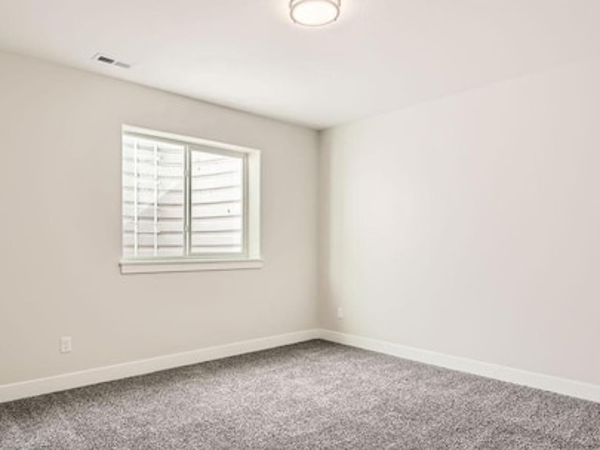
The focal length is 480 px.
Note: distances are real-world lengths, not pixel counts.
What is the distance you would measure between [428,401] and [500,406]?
0.46 metres

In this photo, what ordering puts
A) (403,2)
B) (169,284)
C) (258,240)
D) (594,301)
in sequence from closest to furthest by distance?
(403,2)
(594,301)
(169,284)
(258,240)

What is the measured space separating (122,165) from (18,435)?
215 cm

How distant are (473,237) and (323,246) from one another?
1.75 m

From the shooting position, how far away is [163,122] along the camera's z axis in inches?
163

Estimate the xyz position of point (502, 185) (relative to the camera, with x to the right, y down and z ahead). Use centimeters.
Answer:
(161, -30, 392)

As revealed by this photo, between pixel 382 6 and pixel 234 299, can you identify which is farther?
pixel 234 299

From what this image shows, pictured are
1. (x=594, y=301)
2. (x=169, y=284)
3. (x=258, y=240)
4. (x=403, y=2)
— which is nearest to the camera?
(x=403, y=2)

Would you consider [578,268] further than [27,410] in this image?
Yes

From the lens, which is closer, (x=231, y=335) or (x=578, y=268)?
(x=578, y=268)

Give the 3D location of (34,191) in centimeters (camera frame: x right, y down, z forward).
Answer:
(-186, -23, 333)

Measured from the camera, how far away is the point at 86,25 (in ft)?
9.59

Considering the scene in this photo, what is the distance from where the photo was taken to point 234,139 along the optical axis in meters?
4.68

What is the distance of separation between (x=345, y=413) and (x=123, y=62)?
2874 millimetres

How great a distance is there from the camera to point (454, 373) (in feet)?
13.0

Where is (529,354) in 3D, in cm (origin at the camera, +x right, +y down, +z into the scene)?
(176, 101, 369)

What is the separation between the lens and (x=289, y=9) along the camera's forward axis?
2.75 m

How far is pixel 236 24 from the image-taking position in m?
2.93

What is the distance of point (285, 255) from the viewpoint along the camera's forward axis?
16.7 ft

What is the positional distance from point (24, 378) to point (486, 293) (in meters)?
3.58

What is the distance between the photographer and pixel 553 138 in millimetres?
3647

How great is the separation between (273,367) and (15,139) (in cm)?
261

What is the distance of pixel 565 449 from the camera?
8.13 feet
